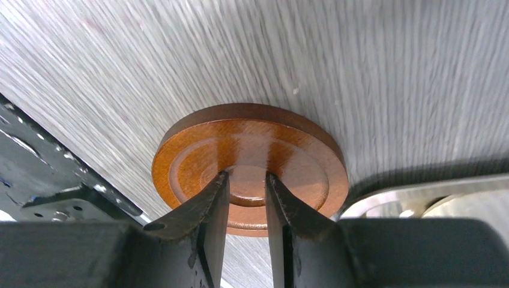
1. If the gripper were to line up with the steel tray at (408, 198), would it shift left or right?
right
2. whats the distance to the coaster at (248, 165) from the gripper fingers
around 1.5 centimeters
